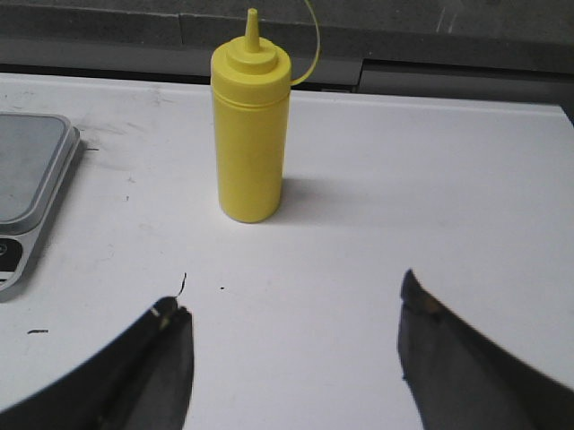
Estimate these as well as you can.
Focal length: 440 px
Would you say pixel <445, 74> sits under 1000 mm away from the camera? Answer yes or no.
yes
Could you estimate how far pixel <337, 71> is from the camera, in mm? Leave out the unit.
576
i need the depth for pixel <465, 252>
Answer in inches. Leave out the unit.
17.2
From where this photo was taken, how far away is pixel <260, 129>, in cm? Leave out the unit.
34.4
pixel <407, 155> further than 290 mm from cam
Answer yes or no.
yes
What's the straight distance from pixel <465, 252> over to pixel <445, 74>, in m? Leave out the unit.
0.261
